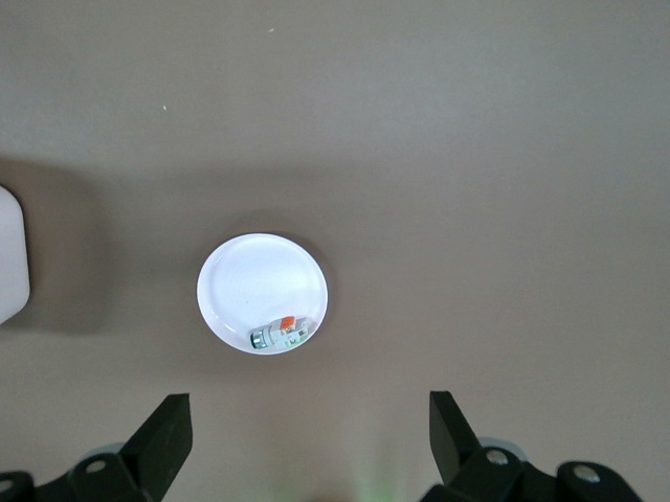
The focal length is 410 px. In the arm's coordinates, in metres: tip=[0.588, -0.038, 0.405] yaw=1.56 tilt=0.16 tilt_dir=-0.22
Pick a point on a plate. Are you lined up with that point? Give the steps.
Plate: pixel (259, 279)
Spot straight below the gripper: (336, 215)
Offset right in the image ≈ -0.111 m
Offset up in the image ≈ -0.091 m
Image right, in the arm's axes = (cos(yaw), sin(yaw)) = (cos(1.56), sin(1.56)) = (0.011, 1.000)
Image up, in the arm's axes = (-sin(yaw), cos(yaw)) = (-1.000, 0.011)
Move = offset right * image right + offset up * image up = -0.111 * (0.011, 1.000) + (-0.091) * (-1.000, 0.011) = (0.090, -0.112) m
New position = tip + move = (0.588, -0.038) + (0.090, -0.112) = (0.678, -0.150) m
Length of the move = sqrt(0.090^2 + (-0.112)^2) = 0.144 m
Lined up (within 0.02 m)? 0.144 >= 0.02, so no
